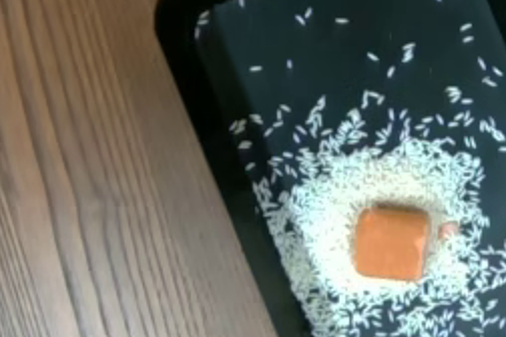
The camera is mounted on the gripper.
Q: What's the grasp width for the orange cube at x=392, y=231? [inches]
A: About 1.5 in
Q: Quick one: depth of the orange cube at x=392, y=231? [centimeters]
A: About 35.6 cm
